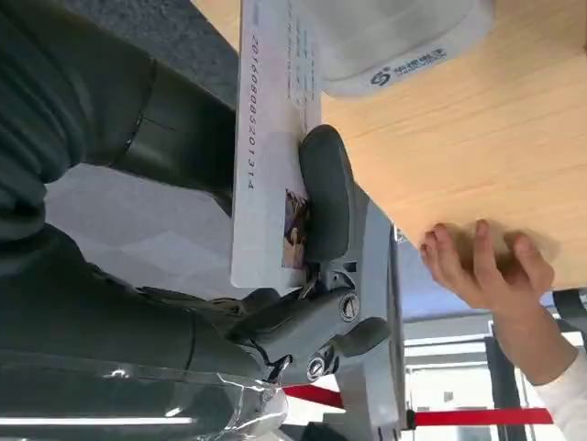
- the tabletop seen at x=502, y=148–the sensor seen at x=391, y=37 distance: 14.4 cm.
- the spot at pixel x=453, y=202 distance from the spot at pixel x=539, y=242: 13.1 cm.
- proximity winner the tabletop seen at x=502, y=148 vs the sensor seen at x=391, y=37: The sensor.
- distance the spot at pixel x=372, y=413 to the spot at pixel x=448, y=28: 117.0 cm.
